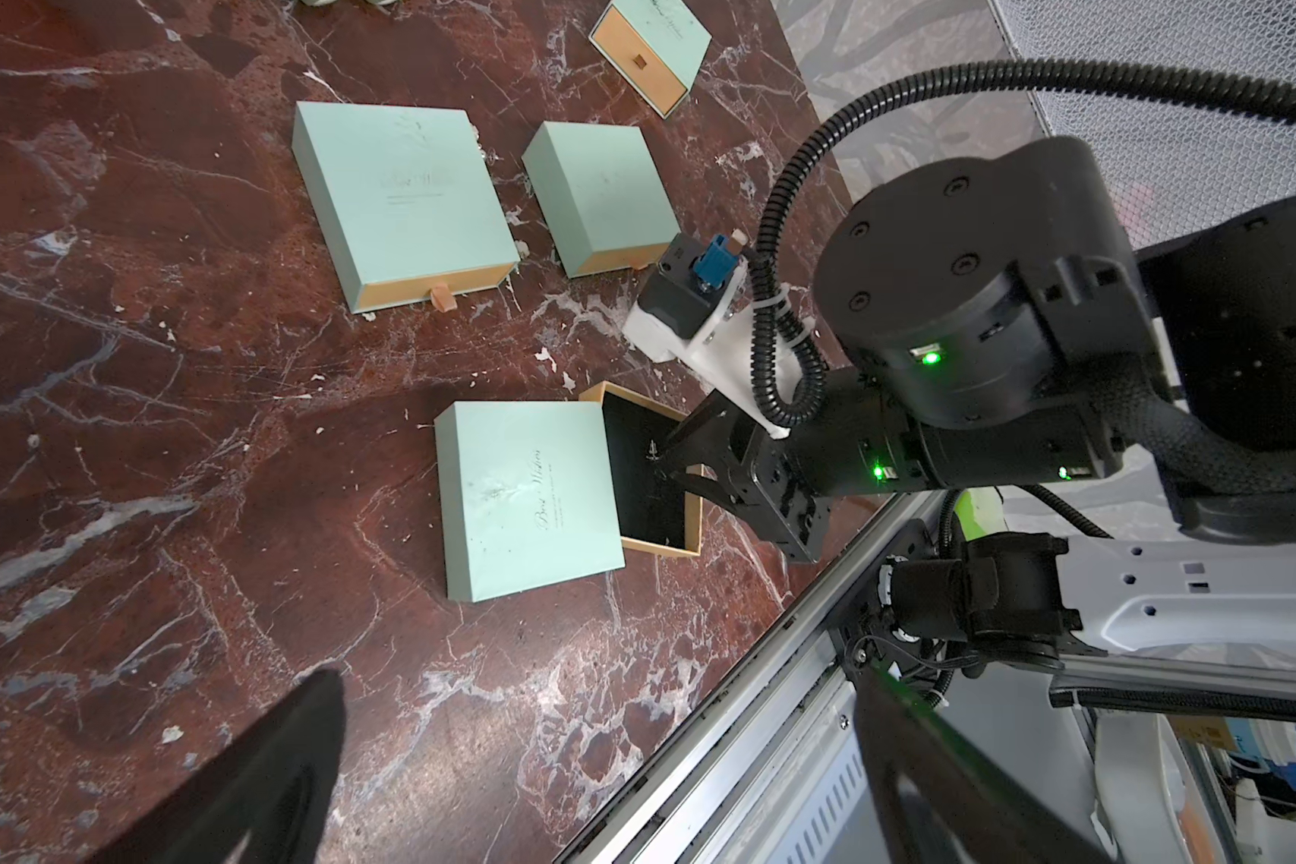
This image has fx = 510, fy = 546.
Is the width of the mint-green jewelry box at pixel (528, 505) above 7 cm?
yes
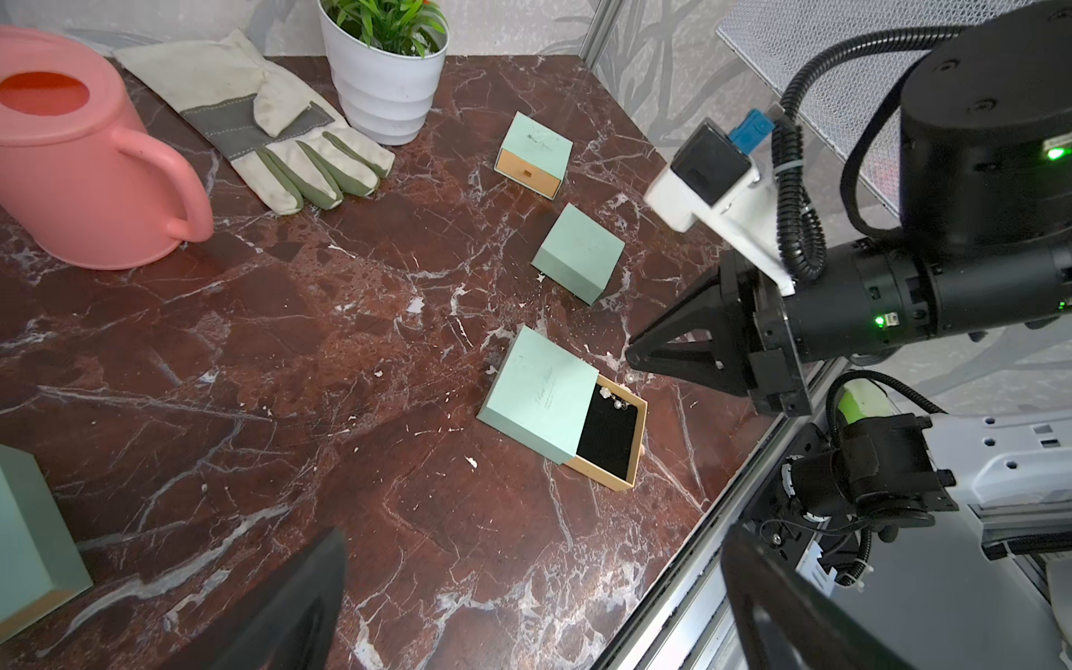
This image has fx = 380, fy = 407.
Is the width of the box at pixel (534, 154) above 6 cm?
yes
